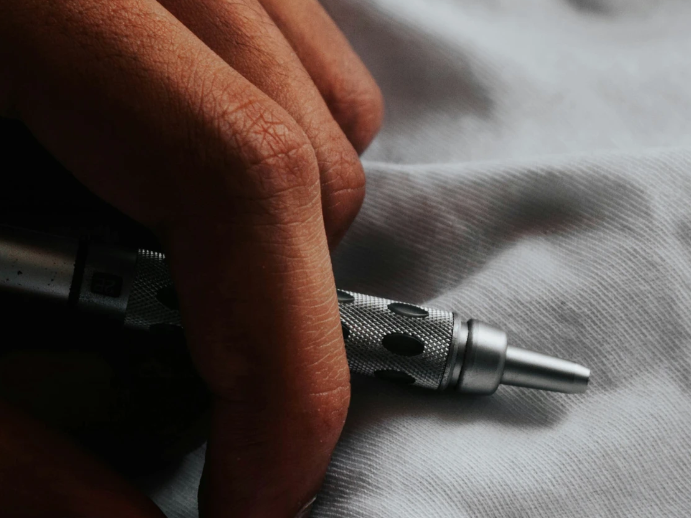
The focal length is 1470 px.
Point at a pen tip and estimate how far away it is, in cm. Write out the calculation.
Location: (543, 372)
Edge pixels: (505, 366), (586, 380)
Apparent size = sqrt((586 - 505)**2 + (380 - 366)**2) = 82 px
Actual size ~ 1.0 cm
Distance = focal length * actual size / apparent size = 1470 * 1.0 / 82 = 17.9 cm
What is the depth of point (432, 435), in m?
0.174
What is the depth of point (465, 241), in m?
0.196
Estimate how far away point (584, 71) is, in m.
0.226
